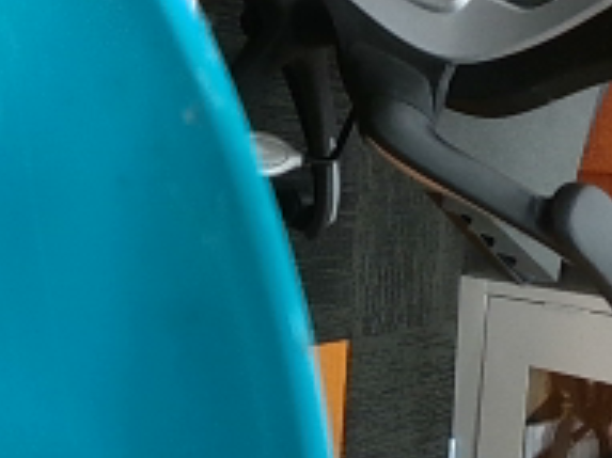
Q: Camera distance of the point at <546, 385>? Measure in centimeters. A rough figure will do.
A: around 189 centimeters
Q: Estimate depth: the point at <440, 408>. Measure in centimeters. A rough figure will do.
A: around 185 centimeters
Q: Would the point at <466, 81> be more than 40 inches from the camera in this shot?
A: no
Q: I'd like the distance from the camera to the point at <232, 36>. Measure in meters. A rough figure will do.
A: around 1.31 meters
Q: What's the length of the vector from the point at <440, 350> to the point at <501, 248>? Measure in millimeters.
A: around 807 millimeters
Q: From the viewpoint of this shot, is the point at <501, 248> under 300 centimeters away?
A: yes
